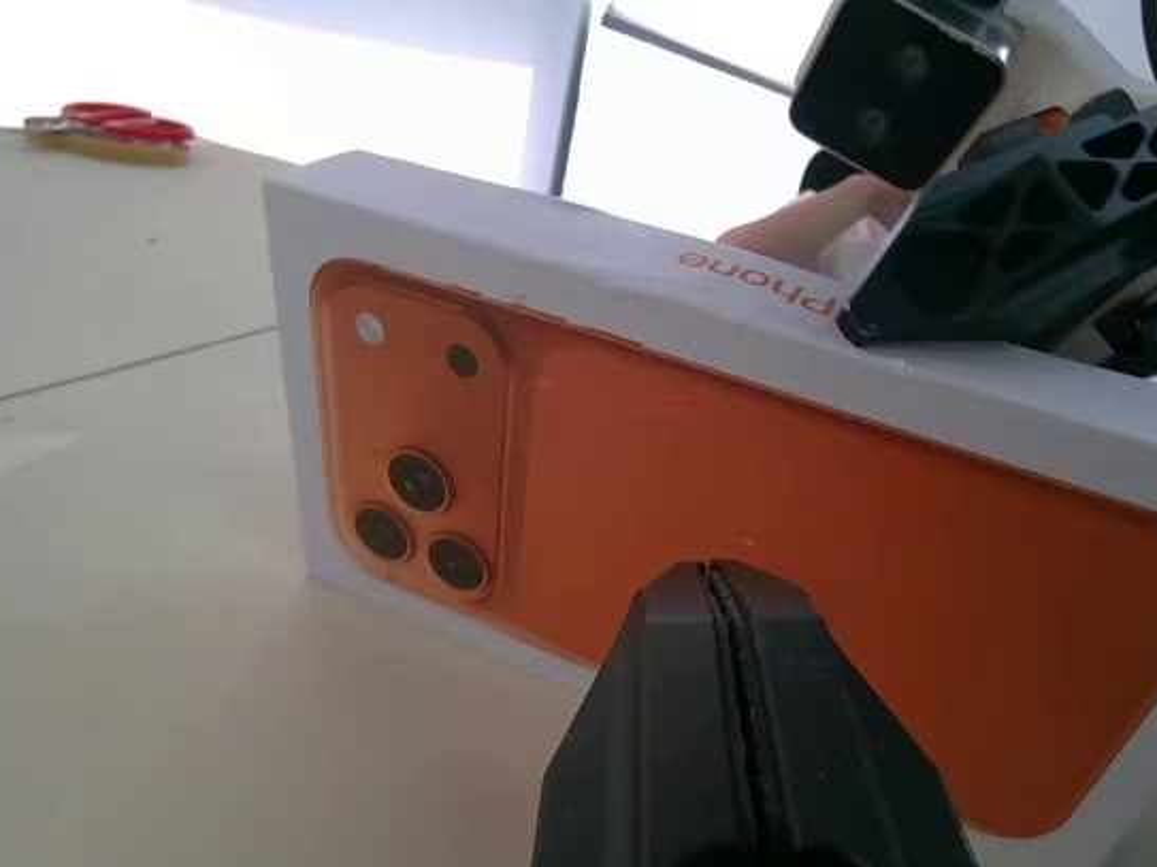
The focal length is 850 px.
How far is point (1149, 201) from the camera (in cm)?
13.5
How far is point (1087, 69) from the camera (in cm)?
17.8
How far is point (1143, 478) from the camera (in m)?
0.119
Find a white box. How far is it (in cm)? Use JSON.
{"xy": [1143, 478], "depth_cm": 11.9}
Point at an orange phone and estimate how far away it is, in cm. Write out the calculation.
Pixel: (527, 463)
Edge pixels: (322, 428), (1155, 699)
Size in pixels = sqrt((1155 - 322)^2 + (699 - 428)^2) = 876 px
True size ≈ 16.7 cm
Distance from the camera = focal length * true size / size in pixels = 850 * 16.7 / 876 = 16.2 cm
